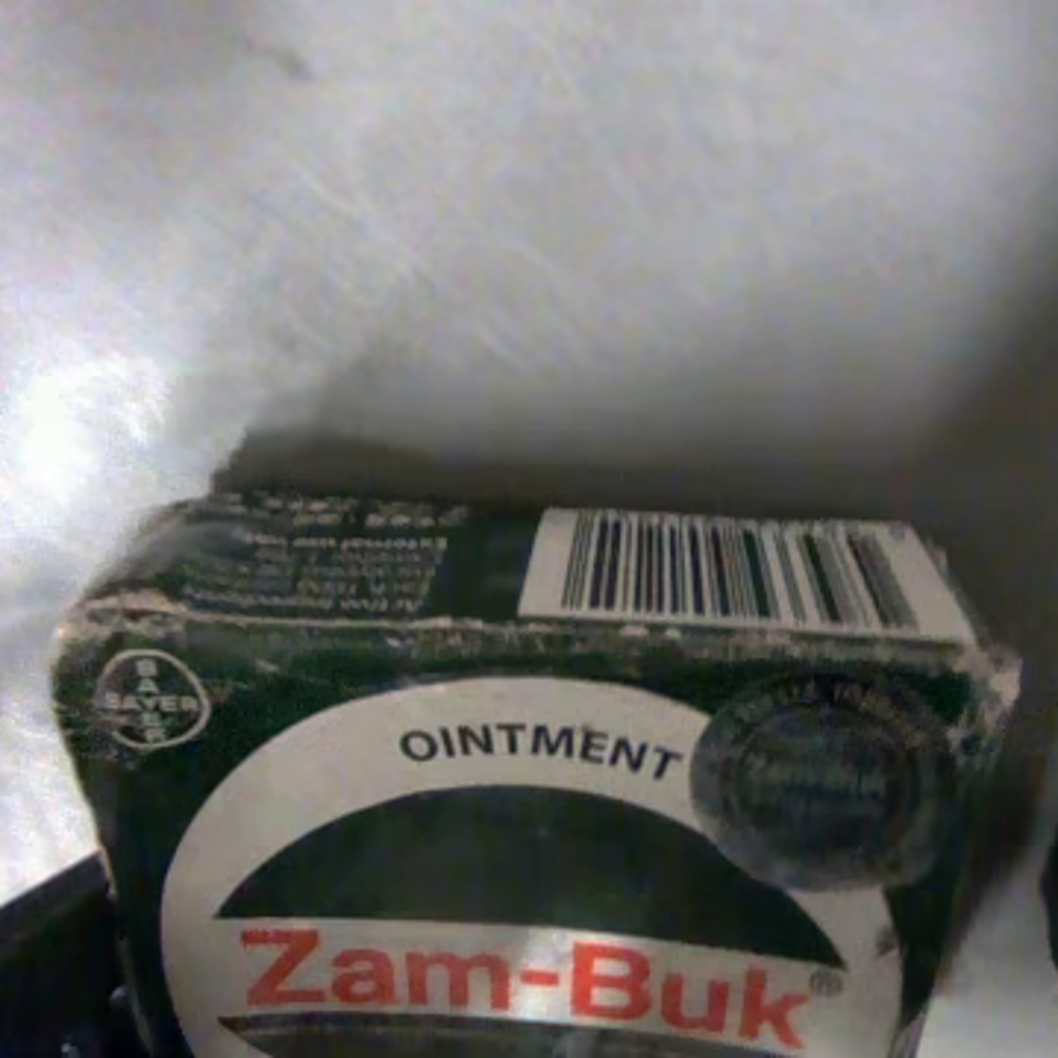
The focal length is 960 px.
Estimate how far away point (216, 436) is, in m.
0.079
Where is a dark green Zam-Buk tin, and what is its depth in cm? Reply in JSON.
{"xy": [536, 768], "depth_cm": 6.3}
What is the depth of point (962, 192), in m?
0.068
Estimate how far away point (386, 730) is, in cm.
6.2
